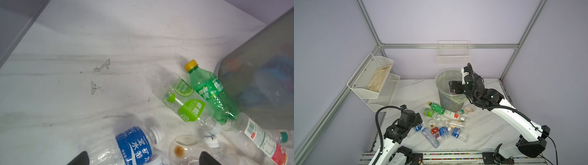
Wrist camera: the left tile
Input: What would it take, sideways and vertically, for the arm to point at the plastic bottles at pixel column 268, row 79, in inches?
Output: 10.4 right, 0.5 up
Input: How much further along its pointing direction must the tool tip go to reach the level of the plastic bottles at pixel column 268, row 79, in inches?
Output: 6.2
